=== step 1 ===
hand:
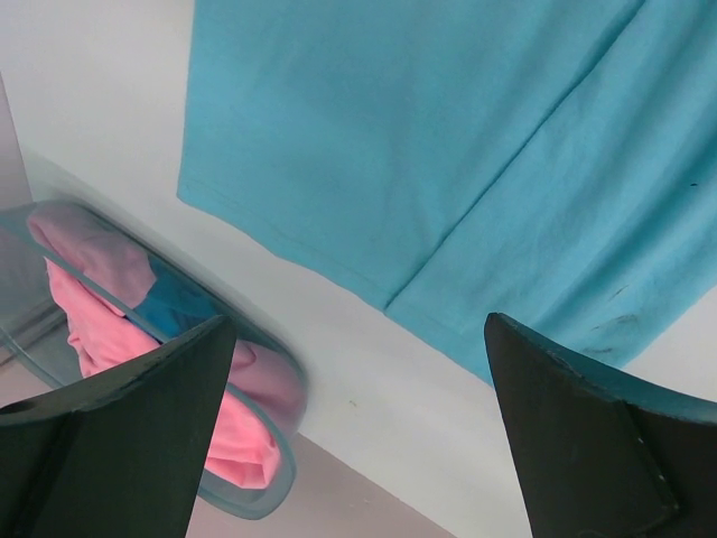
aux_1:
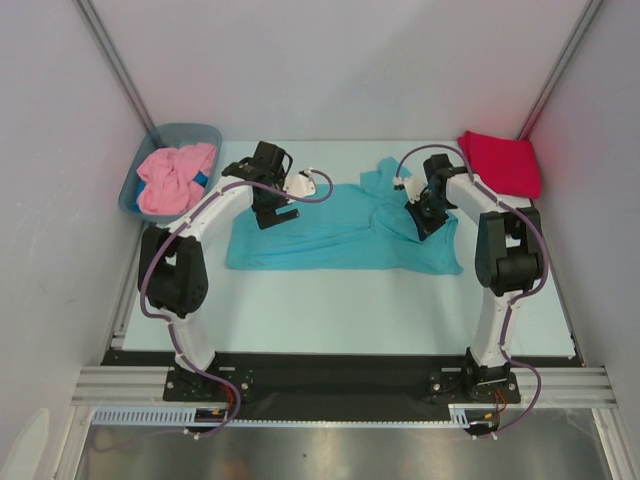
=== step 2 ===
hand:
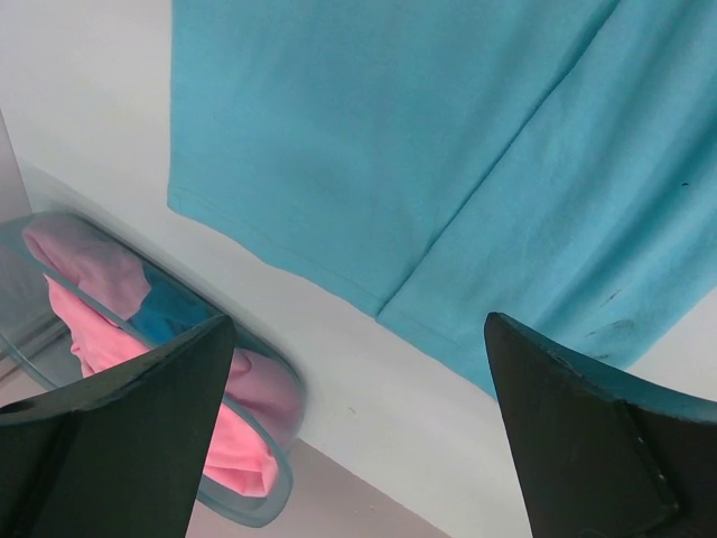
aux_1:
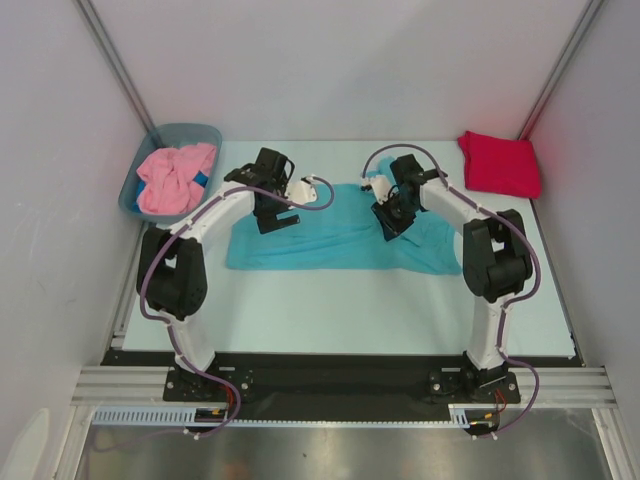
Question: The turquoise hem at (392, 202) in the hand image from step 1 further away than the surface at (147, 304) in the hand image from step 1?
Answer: No.

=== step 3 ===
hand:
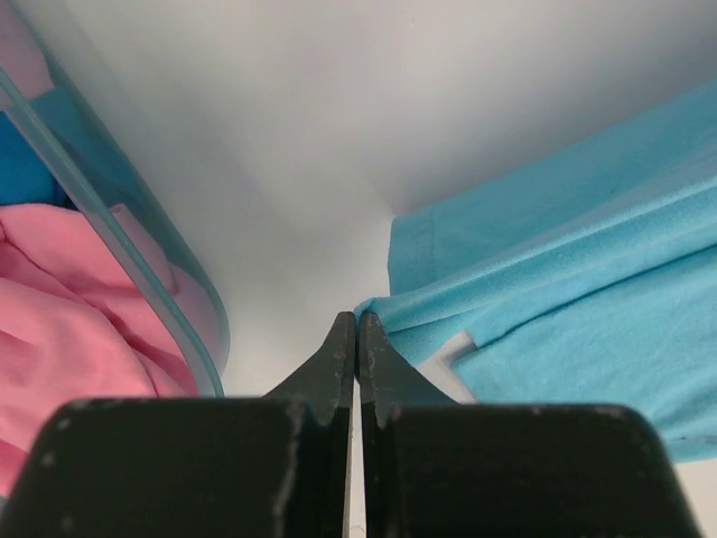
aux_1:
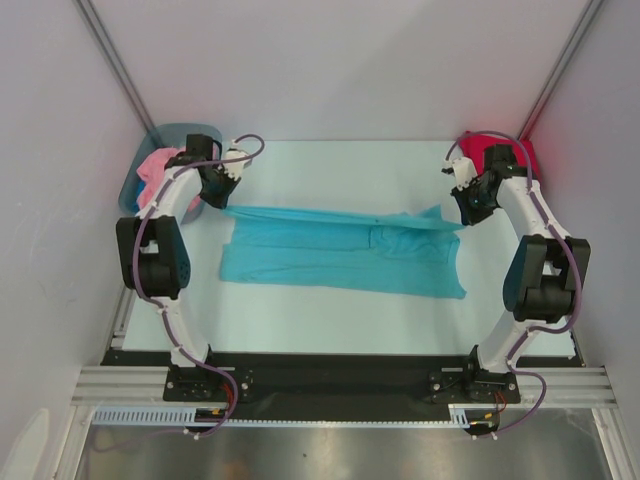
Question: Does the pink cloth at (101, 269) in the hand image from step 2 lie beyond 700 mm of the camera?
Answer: No.

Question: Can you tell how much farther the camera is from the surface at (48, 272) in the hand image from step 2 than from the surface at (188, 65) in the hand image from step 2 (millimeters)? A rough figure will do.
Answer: 65 mm.

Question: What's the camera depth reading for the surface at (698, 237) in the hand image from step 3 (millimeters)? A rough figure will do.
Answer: 194 mm.

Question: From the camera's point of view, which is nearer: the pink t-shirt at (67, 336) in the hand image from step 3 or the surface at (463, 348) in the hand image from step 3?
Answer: The pink t-shirt at (67, 336) in the hand image from step 3.

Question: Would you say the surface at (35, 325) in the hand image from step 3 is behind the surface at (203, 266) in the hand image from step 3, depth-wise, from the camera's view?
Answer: No.

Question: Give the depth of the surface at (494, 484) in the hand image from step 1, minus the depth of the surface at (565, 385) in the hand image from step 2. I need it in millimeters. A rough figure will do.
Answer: 269 mm.

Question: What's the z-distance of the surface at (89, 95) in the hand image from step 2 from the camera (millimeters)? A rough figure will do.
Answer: 302 mm.

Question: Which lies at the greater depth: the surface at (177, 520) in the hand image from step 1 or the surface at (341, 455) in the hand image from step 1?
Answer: The surface at (341, 455) in the hand image from step 1.

